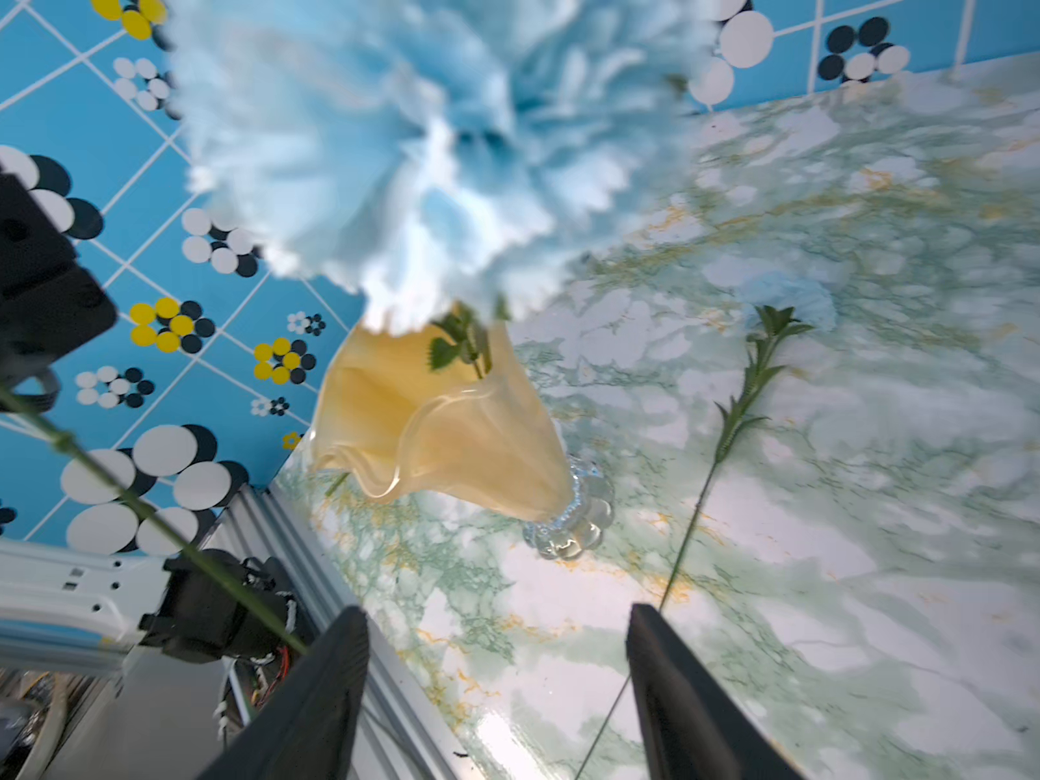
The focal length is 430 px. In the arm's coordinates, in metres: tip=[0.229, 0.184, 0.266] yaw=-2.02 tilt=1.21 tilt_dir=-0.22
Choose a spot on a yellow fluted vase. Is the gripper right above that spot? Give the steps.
Yellow fluted vase: at (411, 426)
Going straight down, the gripper lands at: (700, 720)
Offset right in the picture ≈ -0.065 m
Offset up in the picture ≈ 0.094 m
Picture right, in the arm's axes = (cos(yaw), sin(yaw)) = (cos(-2.02), sin(-2.02)) = (-0.434, -0.901)
Picture up, in the arm's axes = (-sin(yaw), cos(yaw)) = (0.901, -0.434)
Move = offset right × picture right + offset up × picture up = -0.065 × (-0.434, -0.901) + 0.094 × (0.901, -0.434) = (0.113, 0.018) m
New position = tip + move = (0.229, 0.184) + (0.113, 0.018) = (0.342, 0.202) m
Length of the move = √(0.113² + 0.018²) = 0.114 m
Lined up (within 0.02 m)? 0.114 ≥ 0.02, so no
